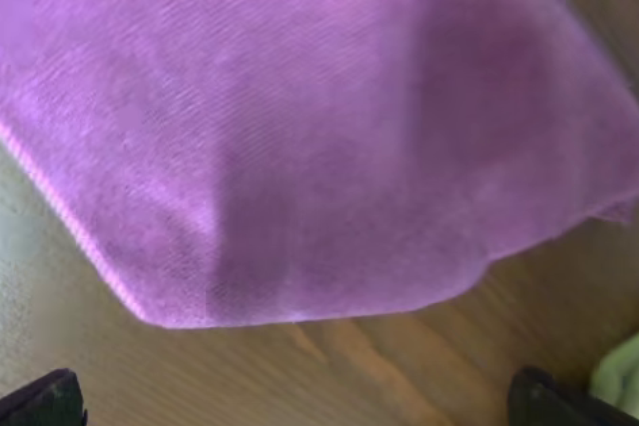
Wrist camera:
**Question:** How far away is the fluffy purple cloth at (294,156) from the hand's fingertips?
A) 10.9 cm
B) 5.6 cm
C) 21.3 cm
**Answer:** A

